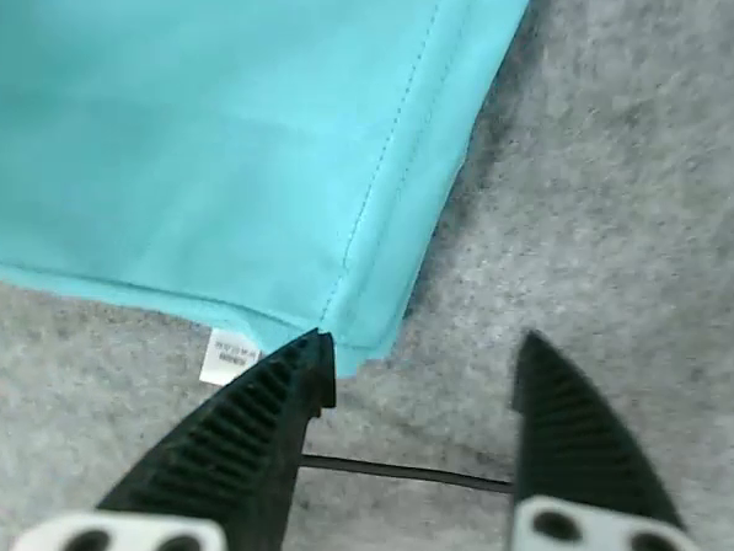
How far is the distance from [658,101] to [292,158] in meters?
0.094

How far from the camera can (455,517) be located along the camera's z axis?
0.196 meters

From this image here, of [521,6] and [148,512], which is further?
[521,6]

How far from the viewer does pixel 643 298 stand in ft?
0.517

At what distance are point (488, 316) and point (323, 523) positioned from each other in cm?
9.8

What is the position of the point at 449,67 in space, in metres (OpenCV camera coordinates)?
(0.021, -0.052, 0.139)

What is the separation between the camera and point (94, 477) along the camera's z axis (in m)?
0.202

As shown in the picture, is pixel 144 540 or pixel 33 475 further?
pixel 33 475

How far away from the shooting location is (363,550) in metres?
0.204

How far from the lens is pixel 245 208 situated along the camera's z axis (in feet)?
0.523

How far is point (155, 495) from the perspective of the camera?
0.083 meters

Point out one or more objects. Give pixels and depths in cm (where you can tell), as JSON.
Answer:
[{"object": "thin black cable", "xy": [387, 471]}, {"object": "small white label", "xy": [231, 354], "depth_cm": 17.8}]

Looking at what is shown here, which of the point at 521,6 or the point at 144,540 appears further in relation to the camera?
the point at 521,6

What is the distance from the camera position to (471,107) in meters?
0.141

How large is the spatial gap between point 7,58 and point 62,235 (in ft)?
0.161

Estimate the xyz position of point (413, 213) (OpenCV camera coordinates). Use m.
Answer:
(0.013, -0.017, 0.152)

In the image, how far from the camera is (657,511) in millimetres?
78

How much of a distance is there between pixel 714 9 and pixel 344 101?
0.291 feet
